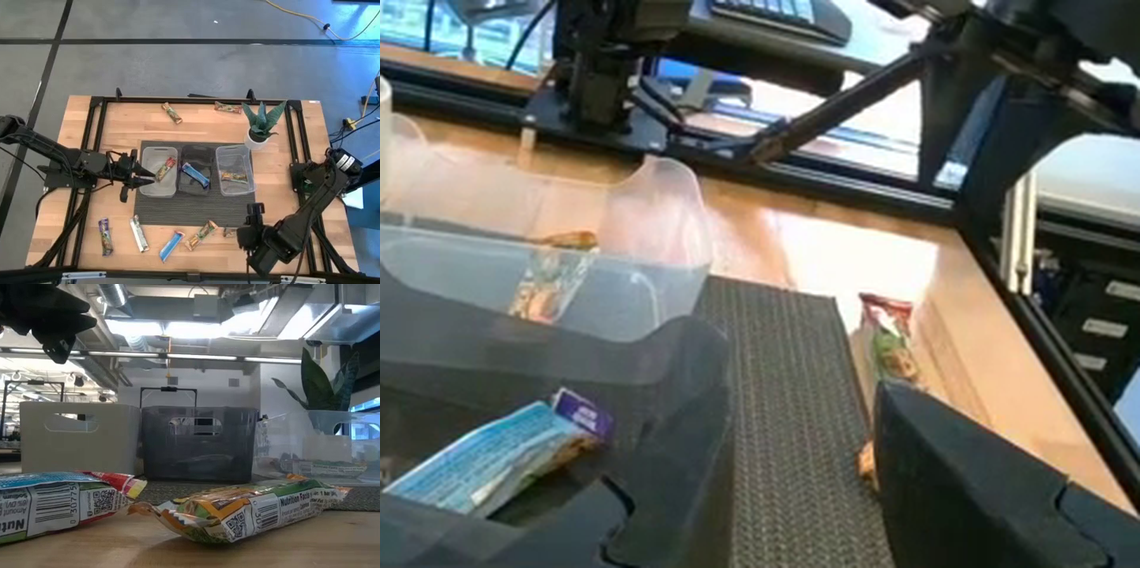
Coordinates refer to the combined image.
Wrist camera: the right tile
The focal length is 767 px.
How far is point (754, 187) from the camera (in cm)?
70.7
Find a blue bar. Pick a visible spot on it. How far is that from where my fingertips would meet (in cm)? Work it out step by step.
Where the fingertips would meet: at (781, 414), depth ≈ 11.0 cm
Blue bar: at (492, 455), depth ≈ 31.3 cm
Ahead = object depth − fingertip depth = 31.3 − 11.0 = 20.3 cm
Right of the fingertips ≈ -10.0 cm
Down from the fingertips ≈ 5.3 cm
Total distance = √(ahead² + right² + down²) = √(20.3² + (-10.0)² + 5.3²) = 23.2 cm
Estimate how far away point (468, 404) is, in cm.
37.1
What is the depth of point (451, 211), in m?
0.532
